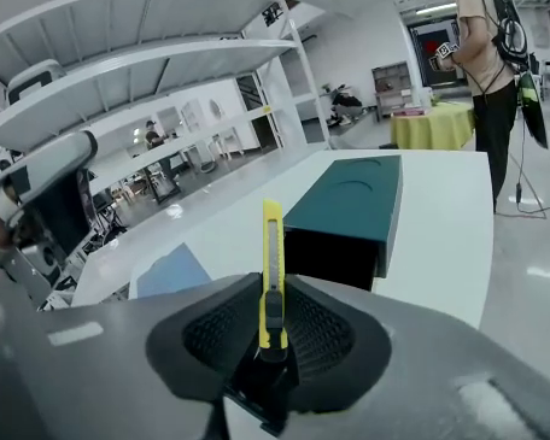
As seen in the photo, which lies farther from the camera: point (407, 88) or point (221, 216)? Answer: point (407, 88)
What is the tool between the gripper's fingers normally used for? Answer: It is normally used for cutting things like cardboard, paper and tape.
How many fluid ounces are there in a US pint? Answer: 16 US fluid ounces
which one is more distant point (263, 72) or the box near (351, 200) Answer: point (263, 72)
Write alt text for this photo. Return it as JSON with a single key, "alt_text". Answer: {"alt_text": "A gripper holding a yellow utility knife over a white table with a dark teal open box, in a bright indoor workspace."}
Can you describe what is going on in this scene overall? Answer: A gripper with dark, textured fingers holds a yellow utility knife above a white table, with a dark teal box lying open toward the camera. White metal shelving stands to the left, and the room beyond looks like a bright workshop or lab. A person in dark trousers stands on the right near a table with a yellow cloth.
